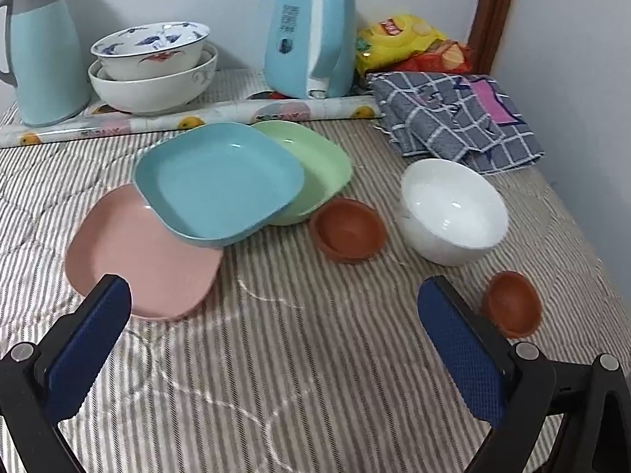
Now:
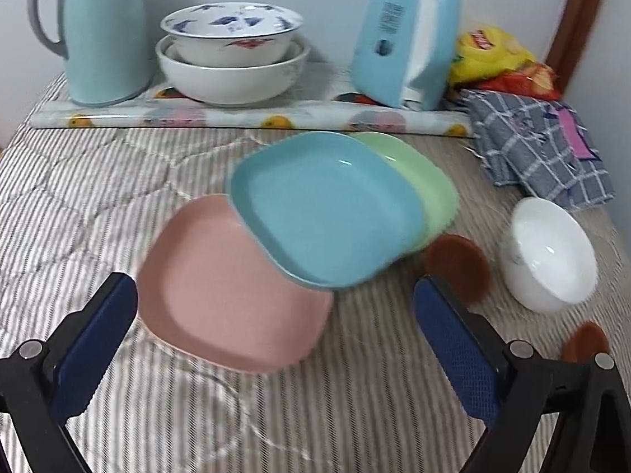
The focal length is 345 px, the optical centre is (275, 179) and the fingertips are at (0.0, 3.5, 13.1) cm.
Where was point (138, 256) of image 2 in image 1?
[71, 239]
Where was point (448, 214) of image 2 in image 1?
[342, 182]
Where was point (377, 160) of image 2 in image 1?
[266, 140]
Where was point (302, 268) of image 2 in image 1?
[194, 231]
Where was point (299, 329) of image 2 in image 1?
[194, 282]
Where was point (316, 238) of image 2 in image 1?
[210, 208]
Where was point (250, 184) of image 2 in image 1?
[154, 171]
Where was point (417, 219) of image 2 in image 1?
[301, 184]
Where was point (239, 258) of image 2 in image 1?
[148, 231]
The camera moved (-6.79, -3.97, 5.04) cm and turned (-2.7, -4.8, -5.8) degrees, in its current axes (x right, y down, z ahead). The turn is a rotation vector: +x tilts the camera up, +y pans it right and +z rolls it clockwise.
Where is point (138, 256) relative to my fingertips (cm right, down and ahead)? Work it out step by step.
In image 1: (71, 239)
Lens distortion: noticeable, but triangulation still works here
With the camera's turn undone = (71, 239) rotated by (2.7, 4.8, 5.8) degrees = (105, 202)
Disparity in y = 202 − 256 = -54 px
Pixels from centre = 202 − 179 = 23 px
Depth = (focal length × move down − pixels from centre × move ahead) ÷ disparity = (345 × (-3.97) − 23 × 5.04) ÷ (-54) = (-1369.65 − 115.92) ÷ (-54) = -1485.57 ÷ (-54) = 27.5 cm
Right of the camera ≈ -11.8 cm
Down from the camera ≈ 6.6 cm
From the fingertips = (right, down, depth) − fingertips = (-11.8, 6.6, 27.5) − (0.0, 3.5, 13.1) = (-11.8, 3.1, 14.4) cm
Between the fingers? no
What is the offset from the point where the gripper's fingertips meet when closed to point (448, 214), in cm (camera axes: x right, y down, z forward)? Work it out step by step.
In image 1: (342, 182)
Lens distortion: too large to triangulate
Estimated depth ≈ 30.7 cm
Right of the camera ≈ 16.9 cm
Down from the camera ≈ 3.4 cm
From the fingertips = (right, down, depth) − fingertips = (16.9, 3.4, 30.7) − (0.0, 3.5, 13.1) = (16.9, -0.1, 17.6) cm
Between the fingers? no
